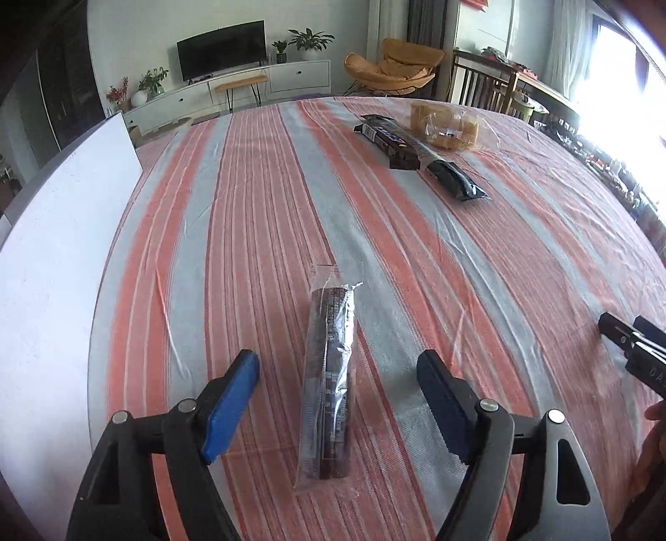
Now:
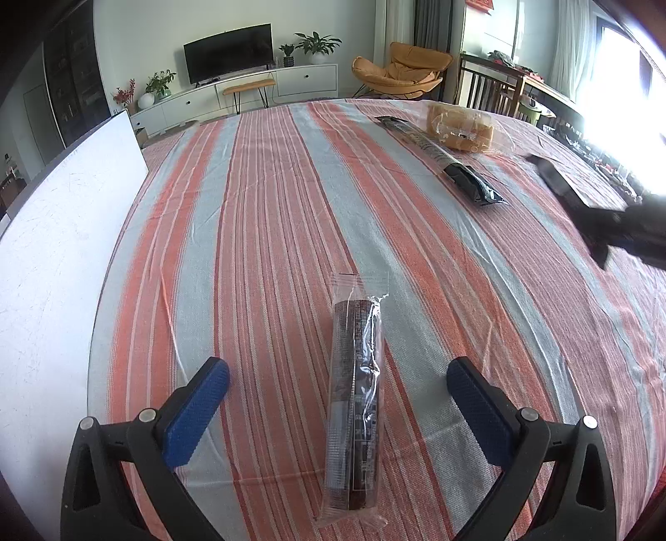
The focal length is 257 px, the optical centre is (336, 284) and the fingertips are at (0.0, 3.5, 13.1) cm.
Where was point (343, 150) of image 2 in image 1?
[328, 148]
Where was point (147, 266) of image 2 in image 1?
[143, 260]
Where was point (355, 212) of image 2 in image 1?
[336, 208]
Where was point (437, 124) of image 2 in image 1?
[426, 125]
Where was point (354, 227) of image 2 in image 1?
[334, 221]
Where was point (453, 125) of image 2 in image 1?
[441, 125]
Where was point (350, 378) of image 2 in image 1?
[322, 357]
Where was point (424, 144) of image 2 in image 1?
[408, 141]
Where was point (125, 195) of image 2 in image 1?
[120, 194]
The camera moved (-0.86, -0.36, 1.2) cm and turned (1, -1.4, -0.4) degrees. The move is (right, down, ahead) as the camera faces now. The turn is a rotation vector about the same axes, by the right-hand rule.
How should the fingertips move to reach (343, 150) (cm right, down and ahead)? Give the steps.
Same point in image 1: (328, 148)
Lens distortion: too large to triangulate
Estimated depth ≈ 23.8 cm
Right of the camera ≈ 0.7 cm
Down from the camera ≈ -13.9 cm
Offset = (right, down, depth) - fingertips = (0.7, -13.9, 23.8) - (0.0, 3.5, 13.1) = (0.7, -17.4, 10.7) cm
Would closing now pinch that exact spot? no
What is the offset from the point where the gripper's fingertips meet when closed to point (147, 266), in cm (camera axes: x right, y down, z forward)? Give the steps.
Same point in image 1: (143, 260)
Lens distortion: too large to triangulate
Estimated depth ≈ 15.0 cm
Right of the camera ≈ -13.8 cm
Down from the camera ≈ -1.4 cm
Offset = (right, down, depth) - fingertips = (-13.8, -1.4, 15.0) - (0.0, 3.5, 13.1) = (-13.8, -4.9, 1.9) cm
Would closing now pinch that exact spot? no
